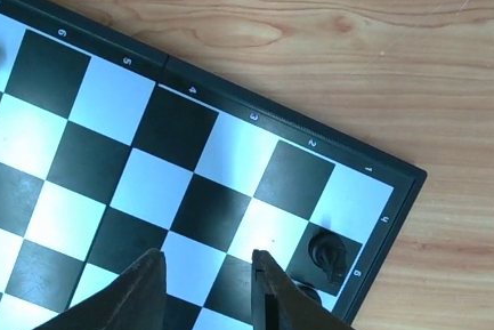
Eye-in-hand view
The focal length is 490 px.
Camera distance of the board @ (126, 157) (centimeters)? It's about 23.7cm away.
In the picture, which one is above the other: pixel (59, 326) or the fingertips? In the picture, the fingertips are above pixel (59, 326).
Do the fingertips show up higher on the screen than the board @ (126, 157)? No.
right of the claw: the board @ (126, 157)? No
